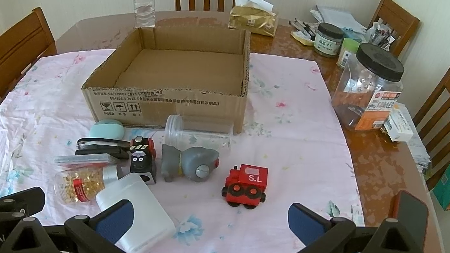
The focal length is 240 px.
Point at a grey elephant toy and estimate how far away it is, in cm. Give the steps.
Position in the image: (189, 164)
Endpoints: (161, 162), (217, 165)
Size in the image = sqrt((217 - 161)^2 + (165 - 162)^2) = 56 px
Physical size: about 6.9 cm
Distance from the camera = focal length * physical size / size in the image = 240 * 6.9 / 56 = 29.6 cm
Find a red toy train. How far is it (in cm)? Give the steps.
Position in the image: (247, 184)
Endpoints: (242, 205), (247, 164)
Size in the image = sqrt((247 - 242)^2 + (205 - 164)^2) = 41 px
Physical size: about 5.1 cm
Distance from the camera = focal length * physical size / size in the image = 240 * 5.1 / 41 = 29.9 cm
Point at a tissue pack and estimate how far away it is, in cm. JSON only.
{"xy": [254, 17], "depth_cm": 57.6}
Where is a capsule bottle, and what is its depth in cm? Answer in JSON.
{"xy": [82, 183], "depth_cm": 26.3}
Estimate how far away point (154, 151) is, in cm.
31.3
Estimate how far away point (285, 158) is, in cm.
34.4
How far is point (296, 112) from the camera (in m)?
0.406
